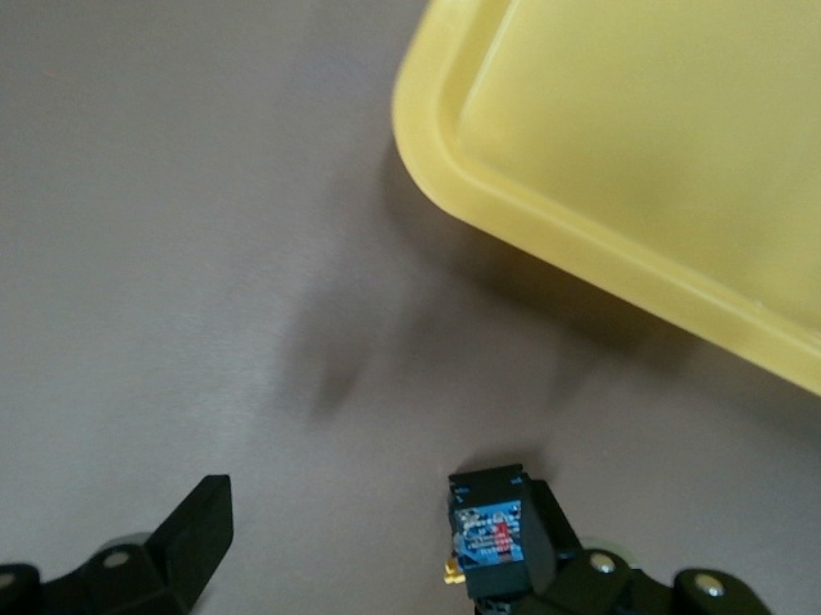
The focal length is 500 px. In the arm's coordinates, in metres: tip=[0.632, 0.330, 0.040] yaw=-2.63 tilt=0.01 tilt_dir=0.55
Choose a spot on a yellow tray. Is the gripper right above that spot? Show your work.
Yellow tray: at (634, 141)
Where the gripper would land: (388, 438)
Gap right in the picture ≈ 0.098 m
Gap up in the picture ≈ 0.119 m
Picture right, in the arm's axes = (cos(yaw), sin(yaw)) = (cos(-2.63), sin(-2.63)) = (-0.872, -0.490)
Picture up, in the arm's axes = (-sin(yaw), cos(yaw)) = (0.490, -0.872)
Move = gap right × picture right + gap up × picture up = 0.098 × (-0.872, -0.490) + 0.119 × (0.490, -0.872) = (-0.027, -0.152) m
Goal = tip + move = (0.632, 0.330) + (-0.027, -0.152) = (0.605, 0.178) m
Length of the move = √((-0.027)² + (-0.152)²) = 0.154 m
Lined up (within 0.02 m)? 0.154 ≥ 0.02, so no
